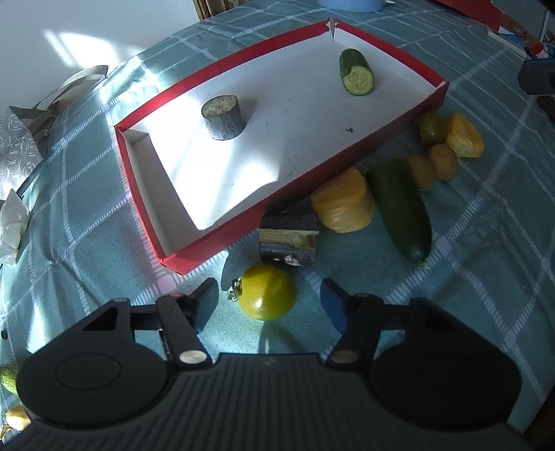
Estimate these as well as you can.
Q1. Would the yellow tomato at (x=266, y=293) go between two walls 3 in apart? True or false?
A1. true

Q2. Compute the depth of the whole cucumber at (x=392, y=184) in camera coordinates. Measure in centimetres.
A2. 16.1 cm

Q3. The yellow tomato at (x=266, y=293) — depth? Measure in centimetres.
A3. 14.1 cm

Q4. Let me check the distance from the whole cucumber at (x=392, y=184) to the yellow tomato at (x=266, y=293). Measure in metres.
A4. 0.109 m

